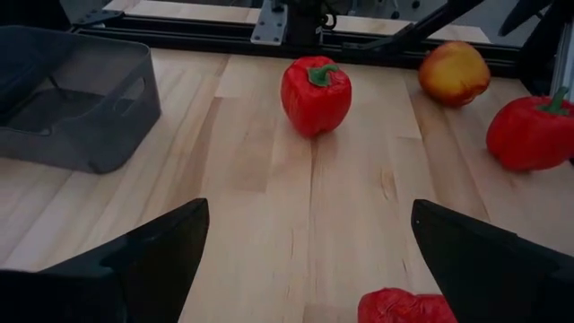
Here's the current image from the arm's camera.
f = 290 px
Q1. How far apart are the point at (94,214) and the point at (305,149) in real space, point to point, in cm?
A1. 22.6cm

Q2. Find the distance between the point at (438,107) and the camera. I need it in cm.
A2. 40.7cm

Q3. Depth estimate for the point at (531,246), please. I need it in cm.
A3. 7.0cm

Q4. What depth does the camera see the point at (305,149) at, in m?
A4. 0.343m

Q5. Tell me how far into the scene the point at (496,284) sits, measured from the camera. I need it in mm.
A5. 70mm

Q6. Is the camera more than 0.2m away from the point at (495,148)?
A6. yes

